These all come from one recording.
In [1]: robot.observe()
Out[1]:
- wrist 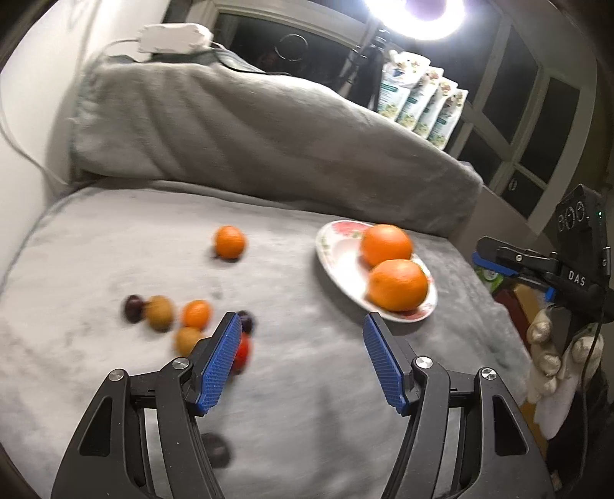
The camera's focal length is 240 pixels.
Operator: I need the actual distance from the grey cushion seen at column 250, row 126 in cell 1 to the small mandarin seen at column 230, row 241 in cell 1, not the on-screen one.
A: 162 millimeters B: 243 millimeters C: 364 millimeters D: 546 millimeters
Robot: A
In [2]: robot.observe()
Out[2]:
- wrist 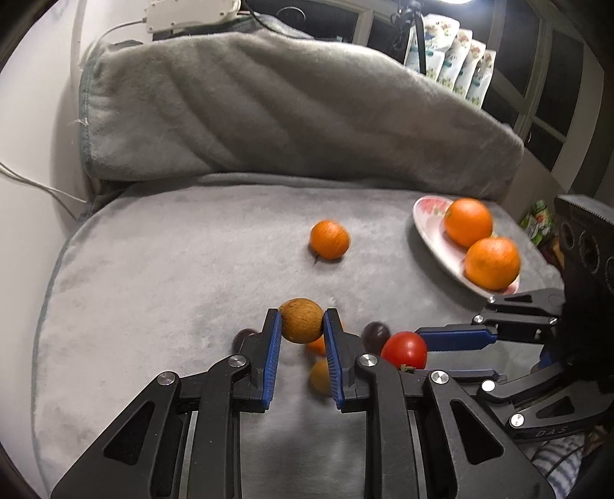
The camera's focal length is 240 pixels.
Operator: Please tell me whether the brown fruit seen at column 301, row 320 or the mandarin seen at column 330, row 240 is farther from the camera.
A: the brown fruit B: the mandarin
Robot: B
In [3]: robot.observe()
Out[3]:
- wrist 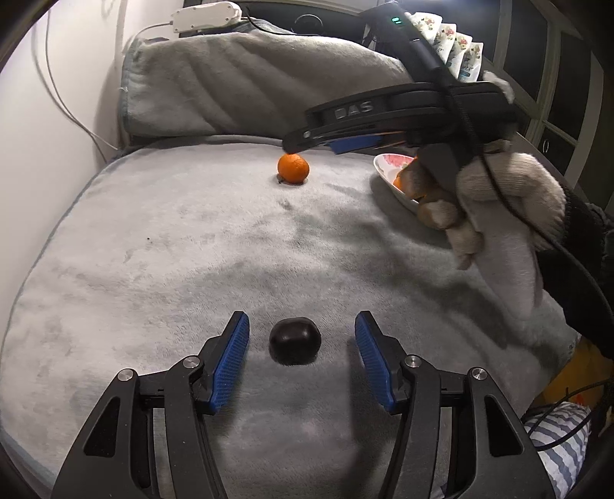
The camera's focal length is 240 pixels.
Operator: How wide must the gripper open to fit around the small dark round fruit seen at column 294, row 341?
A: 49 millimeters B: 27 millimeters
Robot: B
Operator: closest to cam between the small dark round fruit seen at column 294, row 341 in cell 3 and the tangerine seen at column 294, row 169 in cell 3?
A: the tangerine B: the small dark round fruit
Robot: B
